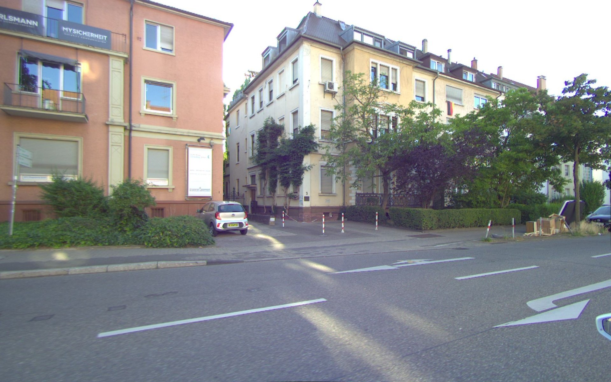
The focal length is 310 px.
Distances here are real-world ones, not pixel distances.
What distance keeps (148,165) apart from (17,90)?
18.9 ft

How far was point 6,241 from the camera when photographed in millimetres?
9155

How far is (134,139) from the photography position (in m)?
16.0

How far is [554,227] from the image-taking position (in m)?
16.6

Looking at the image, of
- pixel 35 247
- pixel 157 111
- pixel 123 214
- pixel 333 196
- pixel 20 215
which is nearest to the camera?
pixel 35 247

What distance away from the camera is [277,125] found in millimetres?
24055

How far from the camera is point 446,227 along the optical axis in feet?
54.8

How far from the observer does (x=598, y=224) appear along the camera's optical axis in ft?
58.4

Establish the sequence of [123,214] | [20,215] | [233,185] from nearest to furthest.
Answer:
[123,214], [20,215], [233,185]

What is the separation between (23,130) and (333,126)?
47.3 ft

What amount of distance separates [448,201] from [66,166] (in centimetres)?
2406

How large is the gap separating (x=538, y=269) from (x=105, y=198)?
14.4m

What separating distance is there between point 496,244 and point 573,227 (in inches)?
317

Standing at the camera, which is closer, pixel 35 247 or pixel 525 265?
pixel 525 265

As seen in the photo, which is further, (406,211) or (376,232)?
(406,211)

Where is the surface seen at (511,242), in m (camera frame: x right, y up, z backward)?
(7.98, -1.84, -12.26)

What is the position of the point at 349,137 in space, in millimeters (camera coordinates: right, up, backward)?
(2668, 3432, -20069)

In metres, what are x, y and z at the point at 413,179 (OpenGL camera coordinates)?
(5.23, 0.65, -15.43)

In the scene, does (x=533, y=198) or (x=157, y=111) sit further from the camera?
(x=533, y=198)

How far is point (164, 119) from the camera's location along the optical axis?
1676cm

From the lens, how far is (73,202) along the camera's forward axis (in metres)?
11.8

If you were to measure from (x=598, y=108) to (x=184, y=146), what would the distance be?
72.5 ft

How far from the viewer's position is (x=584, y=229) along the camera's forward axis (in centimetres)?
1660
